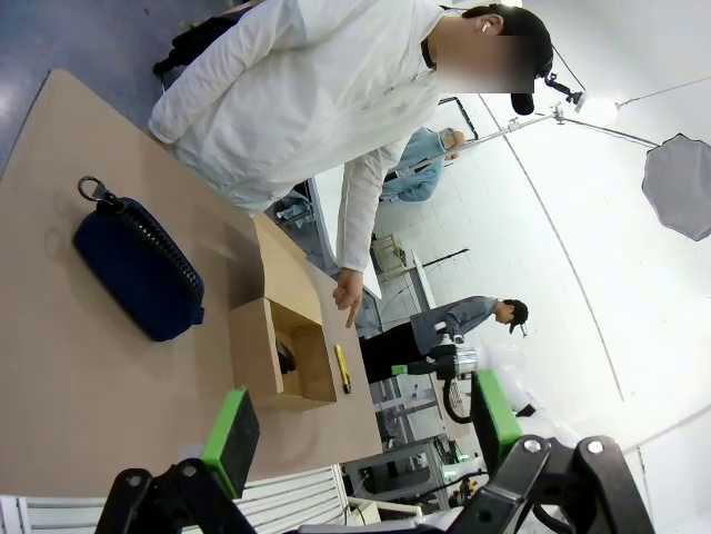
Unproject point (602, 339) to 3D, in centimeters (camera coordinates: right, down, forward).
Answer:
(258.9, 70.7, 366.3)

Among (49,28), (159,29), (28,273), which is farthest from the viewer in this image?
(159,29)

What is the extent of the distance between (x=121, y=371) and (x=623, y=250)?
4.741m

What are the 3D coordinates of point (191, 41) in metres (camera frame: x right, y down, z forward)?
(-1.036, -1.445, 2.087)

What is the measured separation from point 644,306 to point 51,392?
4717 mm

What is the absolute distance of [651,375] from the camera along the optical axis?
10.807ft

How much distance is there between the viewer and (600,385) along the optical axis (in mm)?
3529

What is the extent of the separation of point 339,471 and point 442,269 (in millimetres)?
3627

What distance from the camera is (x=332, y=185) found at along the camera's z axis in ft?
5.924

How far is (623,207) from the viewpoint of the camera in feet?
12.928

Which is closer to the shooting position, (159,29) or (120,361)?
(120,361)

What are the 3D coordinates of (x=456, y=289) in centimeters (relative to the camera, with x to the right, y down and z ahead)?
(112.8, 19.5, 449.1)

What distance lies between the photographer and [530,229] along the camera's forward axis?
433.3cm

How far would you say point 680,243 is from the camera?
352.5 centimetres

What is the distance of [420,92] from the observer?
0.816 metres

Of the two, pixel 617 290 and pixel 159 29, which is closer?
pixel 159 29

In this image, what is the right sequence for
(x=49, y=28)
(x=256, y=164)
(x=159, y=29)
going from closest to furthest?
(x=256, y=164), (x=49, y=28), (x=159, y=29)

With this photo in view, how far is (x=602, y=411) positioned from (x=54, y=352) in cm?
439.8

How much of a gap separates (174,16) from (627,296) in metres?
5.201

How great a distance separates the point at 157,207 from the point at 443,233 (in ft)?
14.246

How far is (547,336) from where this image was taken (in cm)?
393.7

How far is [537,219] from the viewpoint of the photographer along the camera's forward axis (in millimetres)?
4336

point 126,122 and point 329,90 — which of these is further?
point 329,90
